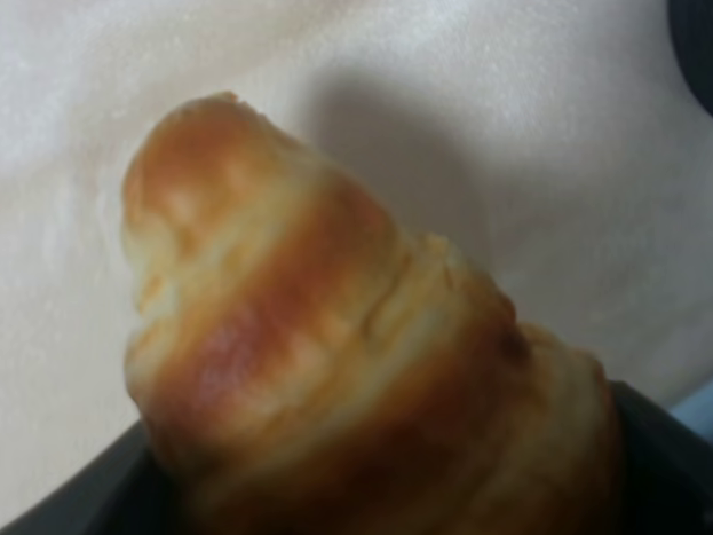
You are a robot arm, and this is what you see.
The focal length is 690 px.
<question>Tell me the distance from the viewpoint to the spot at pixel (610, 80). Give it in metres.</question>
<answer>It's about 0.161 m away.</answer>
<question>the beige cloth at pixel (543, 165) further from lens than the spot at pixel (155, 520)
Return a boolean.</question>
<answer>true</answer>
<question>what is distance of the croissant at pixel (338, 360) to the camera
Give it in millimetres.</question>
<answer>Maybe 86 mm.</answer>
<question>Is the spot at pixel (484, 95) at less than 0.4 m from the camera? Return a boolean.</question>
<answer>true</answer>
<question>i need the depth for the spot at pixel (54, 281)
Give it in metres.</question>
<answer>I'd say 0.161 m.</answer>
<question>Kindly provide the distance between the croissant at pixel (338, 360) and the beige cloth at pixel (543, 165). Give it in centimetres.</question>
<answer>About 10.0 cm, straight-line.</answer>
